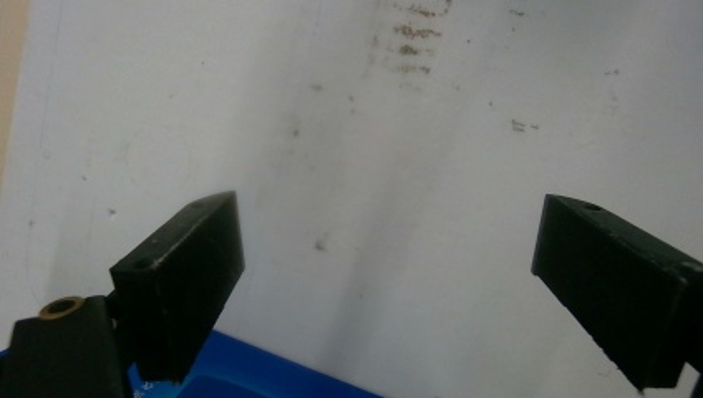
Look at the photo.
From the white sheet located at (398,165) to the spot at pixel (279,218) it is nine centimetres.
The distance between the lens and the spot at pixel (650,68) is twenty centimetres.
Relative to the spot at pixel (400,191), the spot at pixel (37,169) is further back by four centimetres.
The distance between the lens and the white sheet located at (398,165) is twenty-three centimetres.
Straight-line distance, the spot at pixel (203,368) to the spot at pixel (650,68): thirty-three centimetres.
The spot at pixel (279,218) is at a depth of twenty-four centimetres.
